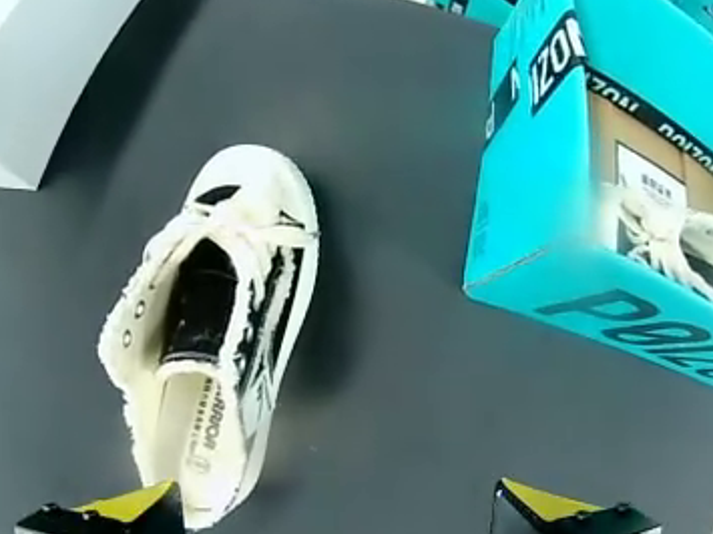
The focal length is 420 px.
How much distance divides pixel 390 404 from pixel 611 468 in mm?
220

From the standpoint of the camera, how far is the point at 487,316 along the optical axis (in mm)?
316

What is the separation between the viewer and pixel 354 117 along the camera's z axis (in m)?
0.346

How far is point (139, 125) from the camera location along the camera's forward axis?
329mm

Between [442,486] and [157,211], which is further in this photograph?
[157,211]

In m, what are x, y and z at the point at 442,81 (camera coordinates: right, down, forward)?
(0.080, -0.177, 0.366)

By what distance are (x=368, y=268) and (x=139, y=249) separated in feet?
0.587

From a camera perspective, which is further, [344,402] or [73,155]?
[73,155]

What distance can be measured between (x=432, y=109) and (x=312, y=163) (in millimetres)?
120

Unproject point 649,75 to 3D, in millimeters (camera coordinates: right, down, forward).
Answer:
(294, -211, 323)

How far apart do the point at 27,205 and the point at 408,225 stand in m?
0.342

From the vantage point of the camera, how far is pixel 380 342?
0.303 m

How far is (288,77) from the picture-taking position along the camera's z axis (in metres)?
0.351

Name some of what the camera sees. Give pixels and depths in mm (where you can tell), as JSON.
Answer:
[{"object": "sneaker", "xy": [207, 334], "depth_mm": 219}, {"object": "shoebox", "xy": [641, 185]}]

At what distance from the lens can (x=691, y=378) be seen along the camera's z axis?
32.6cm

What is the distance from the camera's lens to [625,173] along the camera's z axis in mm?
363

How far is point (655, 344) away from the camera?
0.267 metres
